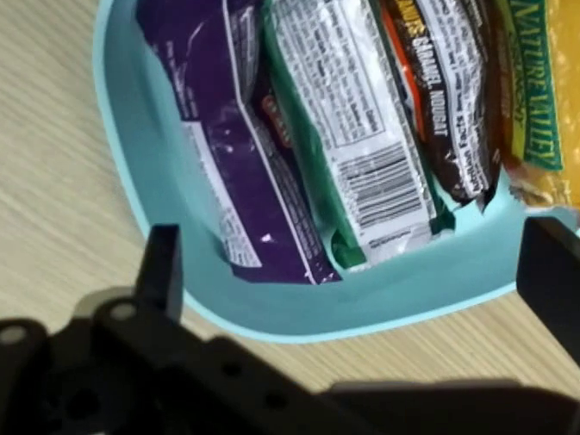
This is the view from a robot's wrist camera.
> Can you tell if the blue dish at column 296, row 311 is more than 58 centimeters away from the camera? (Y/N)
N.
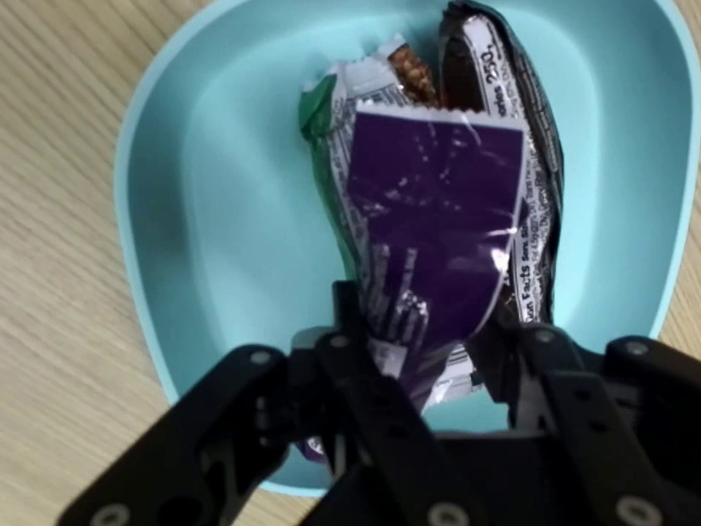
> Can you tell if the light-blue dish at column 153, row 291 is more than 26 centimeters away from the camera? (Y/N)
N.
